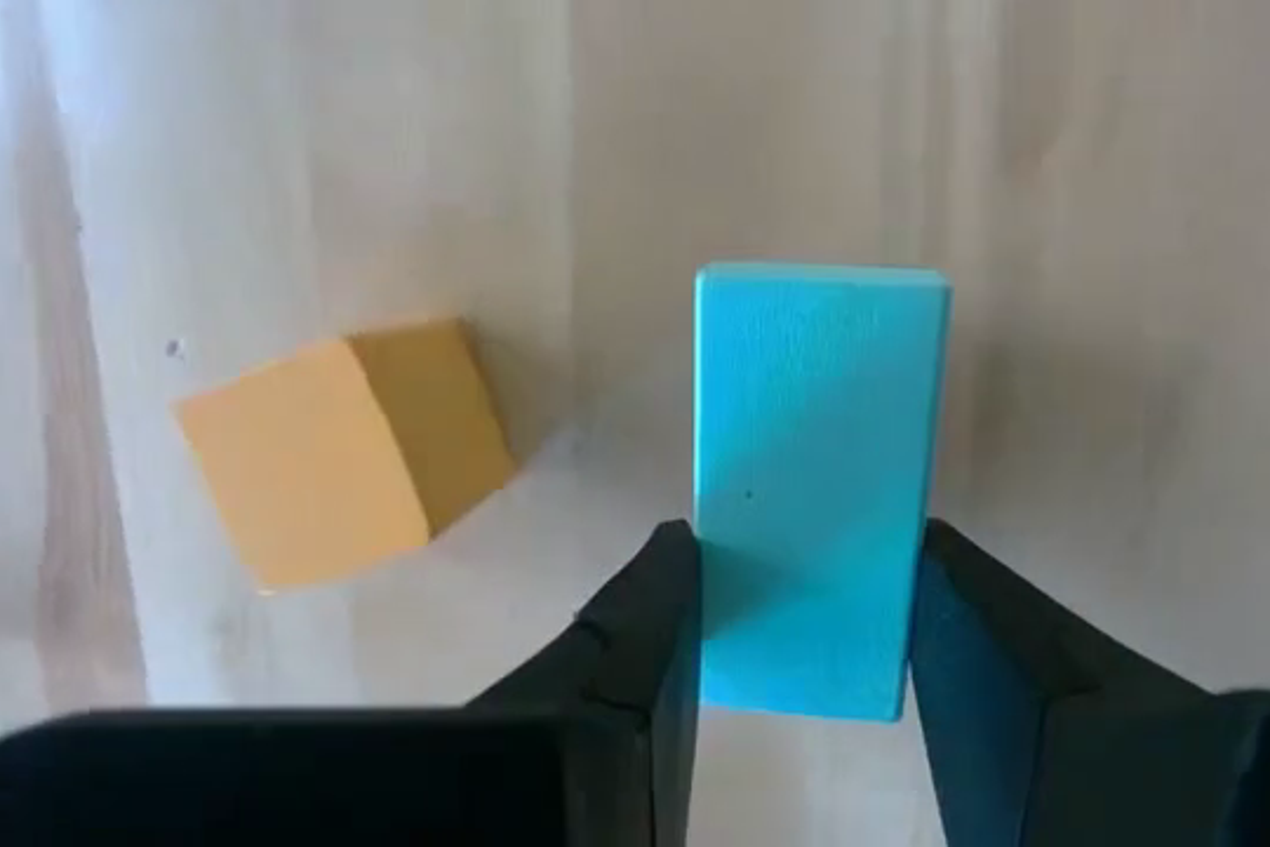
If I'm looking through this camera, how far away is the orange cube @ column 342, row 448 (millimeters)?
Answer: 102 millimeters
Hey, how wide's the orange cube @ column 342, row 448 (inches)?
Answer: 1.2 inches
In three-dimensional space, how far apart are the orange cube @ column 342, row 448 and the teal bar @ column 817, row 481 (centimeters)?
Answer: 6.4 centimeters
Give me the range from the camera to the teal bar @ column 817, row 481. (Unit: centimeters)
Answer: 9.2 centimeters
